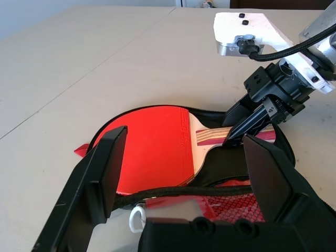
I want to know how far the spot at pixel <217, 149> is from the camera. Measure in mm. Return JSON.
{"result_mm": 272}
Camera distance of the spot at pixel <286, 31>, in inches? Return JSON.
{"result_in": 19.4}
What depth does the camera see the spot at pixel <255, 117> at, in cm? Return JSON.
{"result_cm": 24.4}
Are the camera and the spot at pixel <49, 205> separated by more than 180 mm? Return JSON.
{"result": true}
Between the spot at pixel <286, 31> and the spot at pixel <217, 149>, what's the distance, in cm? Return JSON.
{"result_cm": 40.5}
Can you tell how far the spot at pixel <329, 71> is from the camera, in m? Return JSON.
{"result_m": 0.194}
